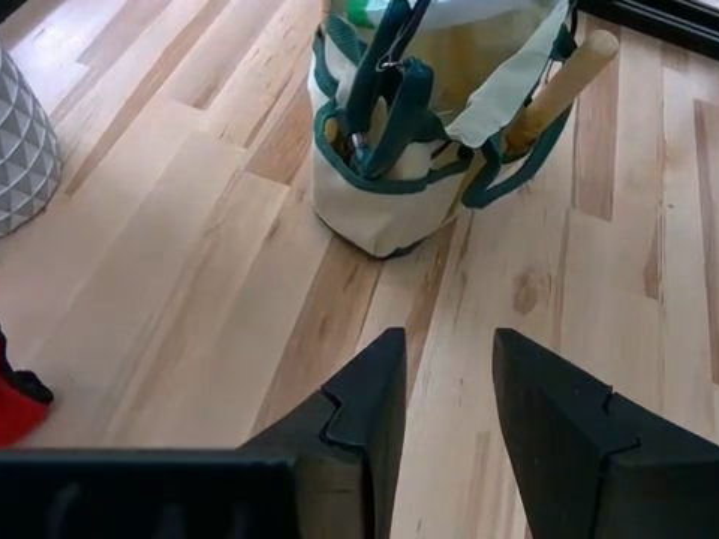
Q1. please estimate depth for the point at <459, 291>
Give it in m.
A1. The camera is separated from the point at <459, 291> by 0.356 metres.

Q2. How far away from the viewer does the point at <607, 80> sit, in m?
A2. The camera sees the point at <607, 80> at a depth of 0.498 metres.

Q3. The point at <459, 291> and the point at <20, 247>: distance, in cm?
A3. Taking depth into account, the point at <459, 291> and the point at <20, 247> are 29.6 centimetres apart.

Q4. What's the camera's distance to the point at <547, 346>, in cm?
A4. The range from the camera to the point at <547, 346> is 34.2 centimetres.

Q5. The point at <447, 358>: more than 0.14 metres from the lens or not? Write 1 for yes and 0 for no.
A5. 1

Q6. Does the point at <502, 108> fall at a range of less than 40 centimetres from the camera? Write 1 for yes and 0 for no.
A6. 1

